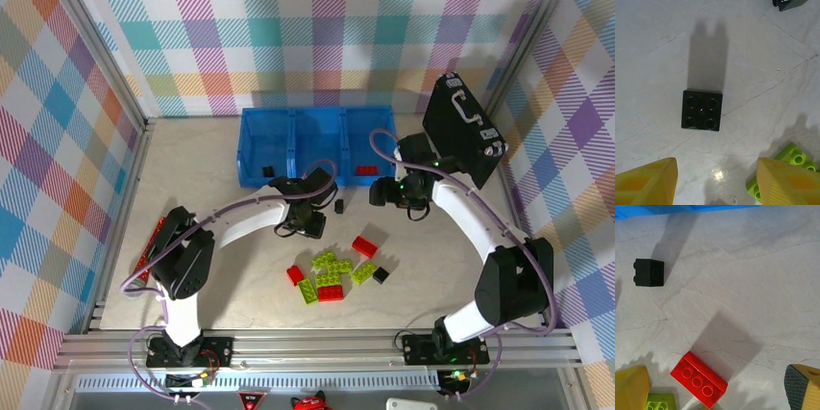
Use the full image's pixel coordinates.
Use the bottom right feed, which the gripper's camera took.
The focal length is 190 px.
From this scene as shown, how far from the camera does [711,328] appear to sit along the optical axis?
232 mm

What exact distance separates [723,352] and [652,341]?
99 millimetres

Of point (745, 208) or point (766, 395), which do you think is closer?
point (745, 208)

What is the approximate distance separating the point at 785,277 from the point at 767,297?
0.029m

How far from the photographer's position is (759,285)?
21.2 centimetres

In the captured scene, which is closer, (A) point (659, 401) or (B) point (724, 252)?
(B) point (724, 252)

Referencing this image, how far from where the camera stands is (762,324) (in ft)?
0.712

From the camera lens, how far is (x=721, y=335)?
0.230 m

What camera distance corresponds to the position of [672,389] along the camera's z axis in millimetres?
257

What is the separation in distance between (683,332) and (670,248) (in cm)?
10.8

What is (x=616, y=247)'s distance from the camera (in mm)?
250

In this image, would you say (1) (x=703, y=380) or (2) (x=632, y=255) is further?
(2) (x=632, y=255)

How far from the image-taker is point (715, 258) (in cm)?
22.0

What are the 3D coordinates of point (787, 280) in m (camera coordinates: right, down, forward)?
(0.077, -0.030, 0.205)

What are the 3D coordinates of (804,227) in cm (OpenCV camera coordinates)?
(9.1, -8.4, 19.4)

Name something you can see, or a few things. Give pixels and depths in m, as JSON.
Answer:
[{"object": "tipped black brick", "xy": [649, 272], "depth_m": 0.208}, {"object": "loose red brick", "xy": [698, 380], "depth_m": 0.222}]

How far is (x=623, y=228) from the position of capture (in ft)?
0.800

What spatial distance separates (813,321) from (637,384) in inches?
7.35
